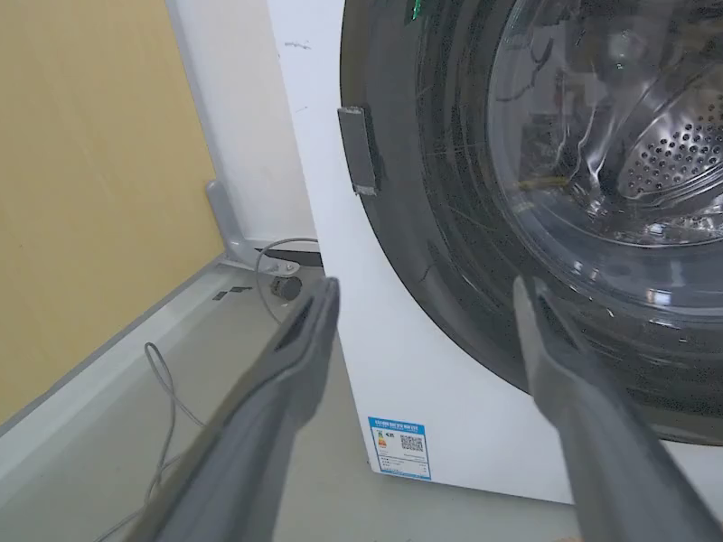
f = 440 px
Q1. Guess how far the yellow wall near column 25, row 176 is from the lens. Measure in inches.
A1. 29 inches

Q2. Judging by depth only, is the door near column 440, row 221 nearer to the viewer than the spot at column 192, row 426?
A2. yes

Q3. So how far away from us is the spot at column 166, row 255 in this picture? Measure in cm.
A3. 97 centimeters

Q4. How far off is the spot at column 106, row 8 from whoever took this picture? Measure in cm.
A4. 80 centimeters

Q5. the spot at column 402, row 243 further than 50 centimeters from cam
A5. no

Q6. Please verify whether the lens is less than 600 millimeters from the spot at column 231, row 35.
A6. no

